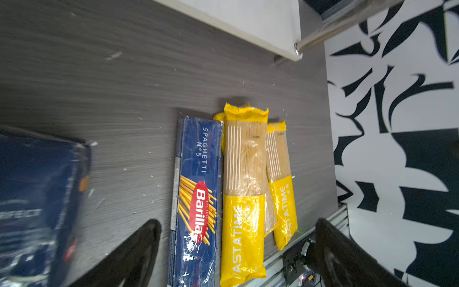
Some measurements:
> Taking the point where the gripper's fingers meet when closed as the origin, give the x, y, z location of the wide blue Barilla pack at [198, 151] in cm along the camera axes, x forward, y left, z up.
[15.2, 5.5, 3.1]
